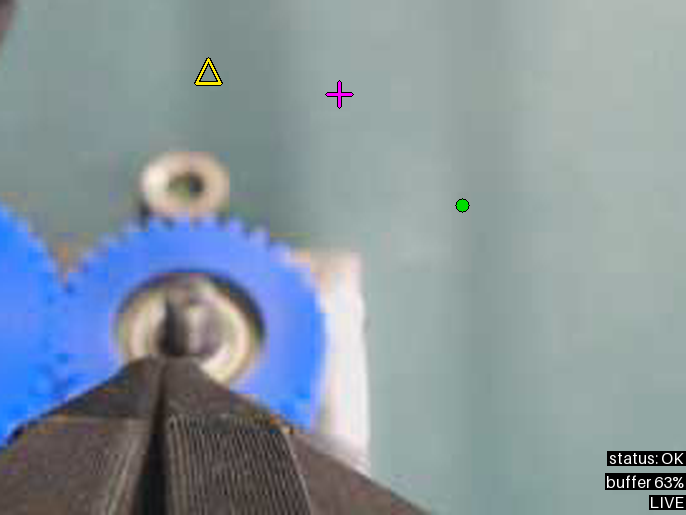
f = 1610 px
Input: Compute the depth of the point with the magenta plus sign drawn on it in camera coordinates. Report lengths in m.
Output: about 0.476 metres
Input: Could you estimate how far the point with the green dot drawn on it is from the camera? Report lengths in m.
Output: about 0.457 metres
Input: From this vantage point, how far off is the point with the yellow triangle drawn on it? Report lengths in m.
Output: about 0.477 metres
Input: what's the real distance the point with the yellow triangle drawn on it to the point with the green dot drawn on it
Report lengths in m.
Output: about 0.086 metres
